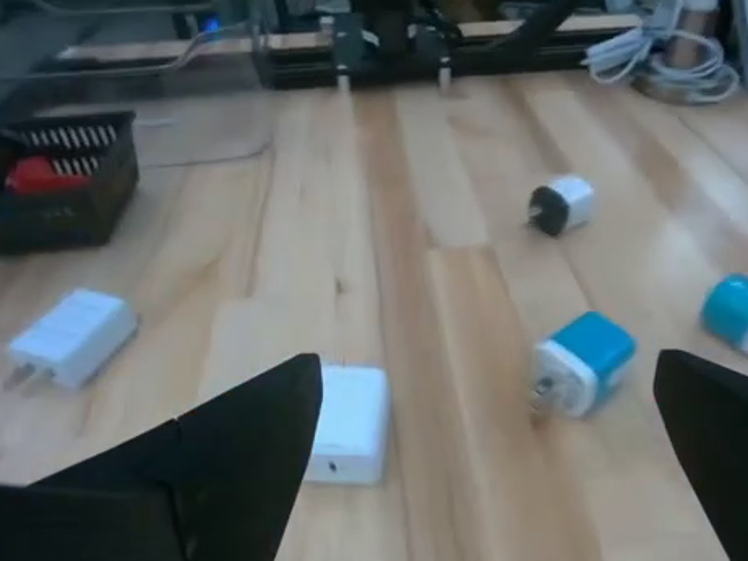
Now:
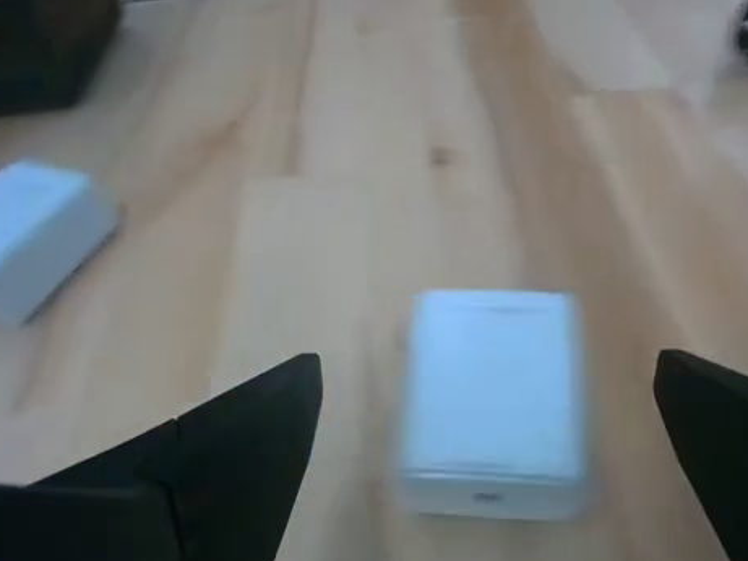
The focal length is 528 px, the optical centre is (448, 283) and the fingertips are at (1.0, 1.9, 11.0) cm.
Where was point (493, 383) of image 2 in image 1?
[341, 411]
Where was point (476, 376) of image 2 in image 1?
[333, 408]
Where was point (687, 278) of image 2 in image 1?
[468, 363]
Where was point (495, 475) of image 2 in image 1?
[336, 452]
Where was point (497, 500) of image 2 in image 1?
[338, 468]
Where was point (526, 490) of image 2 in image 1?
[350, 460]
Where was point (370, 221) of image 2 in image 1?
[295, 327]
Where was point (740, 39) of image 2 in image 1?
[531, 217]
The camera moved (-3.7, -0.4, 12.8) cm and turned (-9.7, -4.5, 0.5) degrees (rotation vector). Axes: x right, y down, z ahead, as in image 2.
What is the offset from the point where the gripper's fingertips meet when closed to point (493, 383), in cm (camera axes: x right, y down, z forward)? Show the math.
In image 1: (341, 411)
Lens distortion: small
With the camera's turn undone = (341, 411) rotated by (9.7, 4.5, -0.5) degrees = (387, 319)
Parallax in x = 387 - 493 = -106 px
Pixels from centre = 387 - 448 = -61 px
Depth = (focal length * move right - pixels from centre * move ahead) / parallax = (528 * (-3.7) - (-61) * 12.8) / (-106) = (-1953.6 - (-780.8)) / (-106) = -1172.8 / (-106) = 11.1 cm
Right of the camera = (x - centre x) * depth / focal length = (493 - 448) * 11.1 / 528 = 0.9 cm
Down from the camera = (y - centre y) * depth / focal length = (383 - 283) * 11.1 / 528 = 2.1 cm
Offset = (right, down, depth) - fingertips = (0.9, 2.1, 11.1) - (1.0, 1.9, 11.0) = (-0.1, 0.2, 0.1) cm
Is that point where the fingertips would close? yes
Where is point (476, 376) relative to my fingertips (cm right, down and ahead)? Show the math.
In image 1: (333, 408)
Lens distortion: small
With the camera's turn undone = (333, 408) rotated by (9.7, 4.5, -0.5) degrees = (379, 316)
Parallax in x = 379 - 476 = -97 px
Pixels from centre = 379 - 448 = -69 px
Depth = (focal length * move right - pixels from centre * move ahead) / parallax = (528 * (-3.7) - (-69) * 12.8) / (-97) = (-1953.6 - (-883.2)) / (-97) = -1070.4 / (-97) = 11.0 cm
Right of the camera = (x - centre x) * depth / focal length = (476 - 448) * 11.0 / 528 = 0.6 cm
Down from the camera = (y - centre y) * depth / focal length = (376 - 283) * 11.0 / 528 = 1.9 cm
Offset = (right, down, depth) - fingertips = (0.6, 1.9, 11.0) - (1.0, 1.9, 11.0) = (-0.4, 0.0, 0.0) cm
Is that point where the fingertips would close? yes
